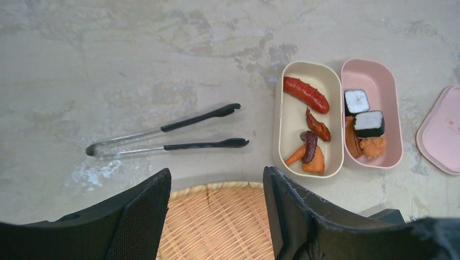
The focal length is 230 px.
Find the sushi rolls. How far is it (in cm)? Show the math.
Location: (356, 101)
Edge pixels: (355, 89), (358, 113)
Span in the image = √((358 − 355)² + (113 − 89)²) = 24 px
True span ≈ 4.1 cm
Distance = focal length × true span / span in the image = 230 × 4.1 / 24 = 39.3 cm
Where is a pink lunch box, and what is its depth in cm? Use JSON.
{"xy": [379, 80], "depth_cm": 42.1}
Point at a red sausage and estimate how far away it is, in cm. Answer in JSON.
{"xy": [306, 93], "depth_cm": 38.4}
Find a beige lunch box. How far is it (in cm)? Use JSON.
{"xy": [293, 122], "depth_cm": 39.3}
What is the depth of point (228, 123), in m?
0.383
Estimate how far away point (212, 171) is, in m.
0.358
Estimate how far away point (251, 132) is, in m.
0.384
